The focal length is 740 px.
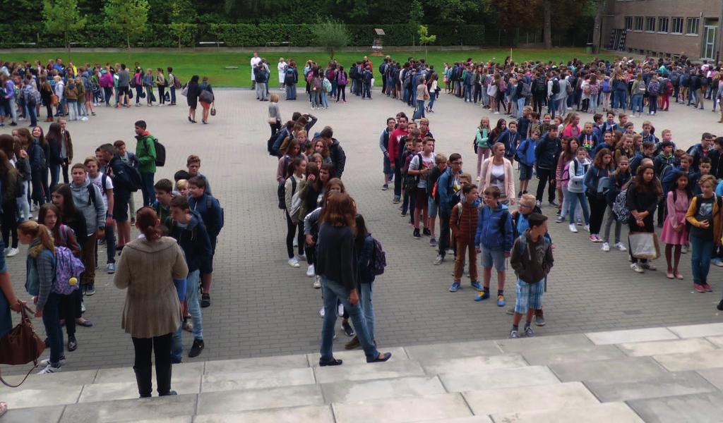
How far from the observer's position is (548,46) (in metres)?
63.1

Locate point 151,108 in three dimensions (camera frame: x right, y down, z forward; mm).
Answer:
(-8609, -4239, 30312)

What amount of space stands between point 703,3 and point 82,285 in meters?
49.5

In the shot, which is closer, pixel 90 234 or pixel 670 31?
pixel 90 234

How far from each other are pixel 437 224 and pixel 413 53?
1850 inches

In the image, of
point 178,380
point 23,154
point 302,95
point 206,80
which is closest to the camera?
point 178,380

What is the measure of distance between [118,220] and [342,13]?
53042mm

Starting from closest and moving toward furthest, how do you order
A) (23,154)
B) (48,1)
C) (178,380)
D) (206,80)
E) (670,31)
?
1. (178,380)
2. (23,154)
3. (206,80)
4. (48,1)
5. (670,31)

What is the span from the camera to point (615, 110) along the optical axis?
29.6m

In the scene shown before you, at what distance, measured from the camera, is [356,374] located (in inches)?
278

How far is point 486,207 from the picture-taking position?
9.47 meters

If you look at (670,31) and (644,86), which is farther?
(670,31)

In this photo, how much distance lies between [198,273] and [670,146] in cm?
896

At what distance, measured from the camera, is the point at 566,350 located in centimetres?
780

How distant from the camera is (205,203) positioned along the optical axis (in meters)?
9.08

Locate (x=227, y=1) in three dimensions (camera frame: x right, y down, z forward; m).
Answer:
(-10.59, -16.63, 58.56)

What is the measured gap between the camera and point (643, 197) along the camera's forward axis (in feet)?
35.9

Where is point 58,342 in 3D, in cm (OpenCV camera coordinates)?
(-324, 140, 792)

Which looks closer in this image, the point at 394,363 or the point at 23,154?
the point at 394,363

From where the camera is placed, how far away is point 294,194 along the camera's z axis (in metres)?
10.6

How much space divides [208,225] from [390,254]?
12.7 ft

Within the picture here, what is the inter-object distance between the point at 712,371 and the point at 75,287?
636cm

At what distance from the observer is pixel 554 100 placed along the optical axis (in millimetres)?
28078
